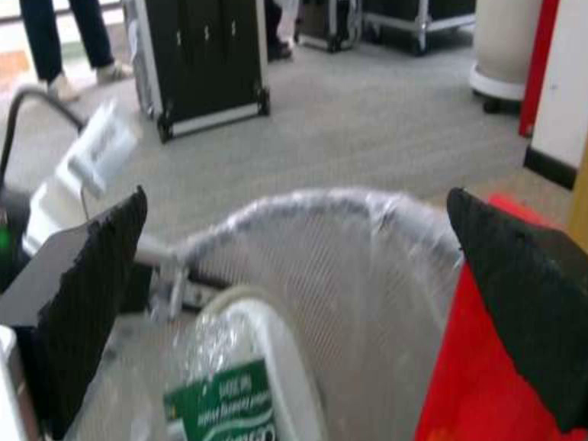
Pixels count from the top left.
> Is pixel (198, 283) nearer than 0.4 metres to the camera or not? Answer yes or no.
yes
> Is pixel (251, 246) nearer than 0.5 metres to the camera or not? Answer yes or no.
yes
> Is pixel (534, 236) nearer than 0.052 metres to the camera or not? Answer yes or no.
no
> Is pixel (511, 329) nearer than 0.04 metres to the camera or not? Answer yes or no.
no
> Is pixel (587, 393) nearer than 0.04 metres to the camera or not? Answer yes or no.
no
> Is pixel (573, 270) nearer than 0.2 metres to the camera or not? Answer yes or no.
yes
